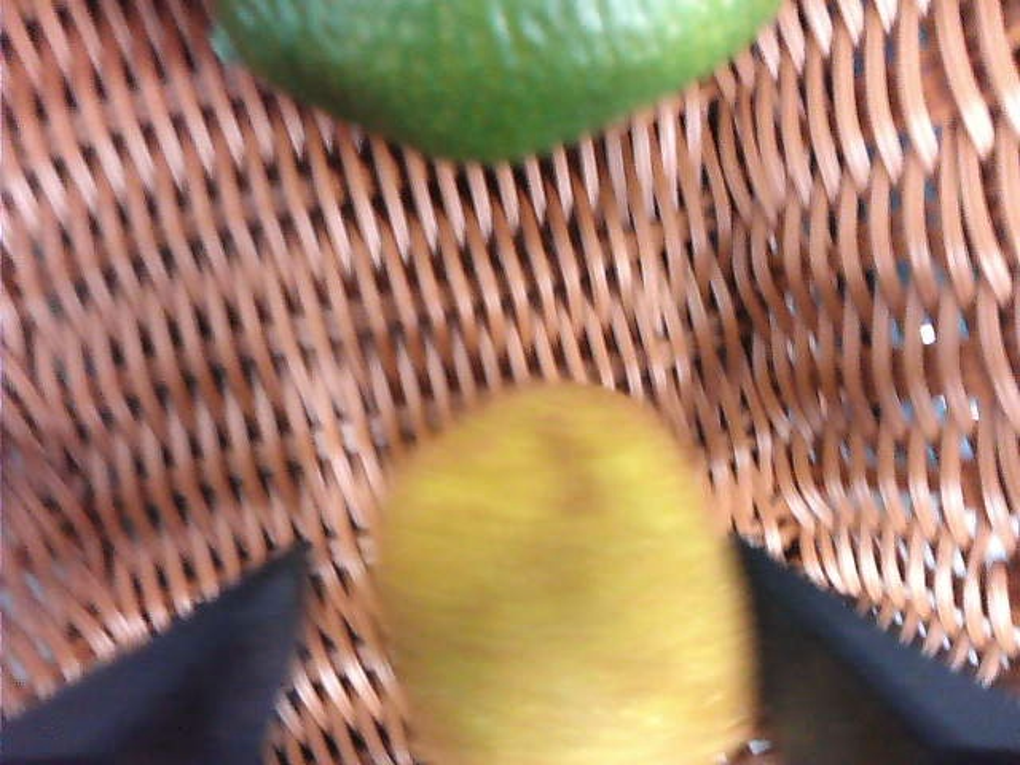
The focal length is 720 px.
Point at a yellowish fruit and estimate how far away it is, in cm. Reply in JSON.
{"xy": [558, 582], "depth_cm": 9.6}
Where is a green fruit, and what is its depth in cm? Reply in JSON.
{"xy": [496, 66], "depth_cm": 9.1}
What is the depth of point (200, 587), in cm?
14.1
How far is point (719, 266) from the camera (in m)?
0.140
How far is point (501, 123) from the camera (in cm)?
10.0
